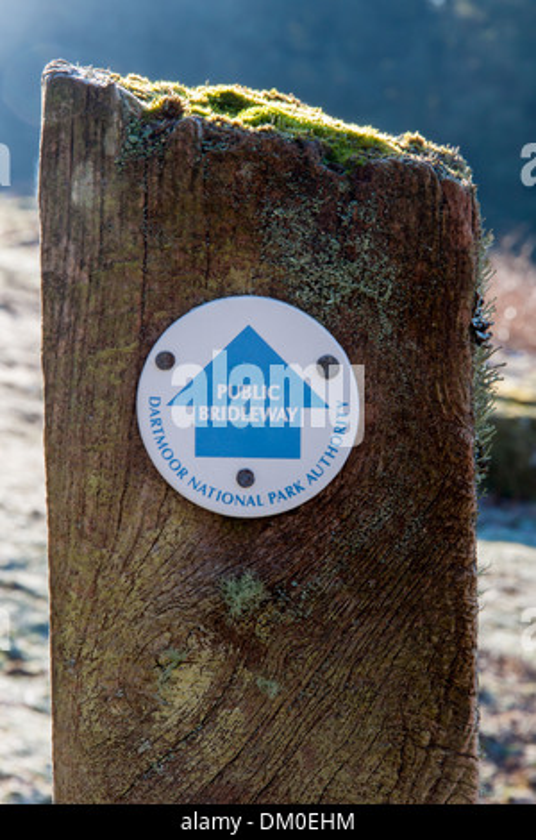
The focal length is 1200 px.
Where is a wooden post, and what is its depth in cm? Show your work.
Pixel: (313, 567)
Edge pixels: (243, 95), (292, 803)
Span in the image = sqrt((292 - 243)**2 + (803 - 95)**2) = 710 px
Real span ~ 24.5 cm
Distance = focal length * real span / span in the image = 1200 * 24.5 / 710 = 41.4 cm
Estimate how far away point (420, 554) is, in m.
0.418
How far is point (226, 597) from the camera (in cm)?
40.8
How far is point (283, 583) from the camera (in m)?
0.411
